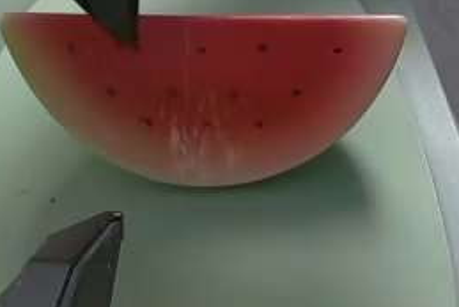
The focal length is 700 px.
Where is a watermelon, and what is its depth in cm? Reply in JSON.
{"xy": [220, 100], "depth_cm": 22.1}
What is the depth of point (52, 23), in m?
0.21
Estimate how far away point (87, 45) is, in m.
0.21
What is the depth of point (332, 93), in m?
0.22
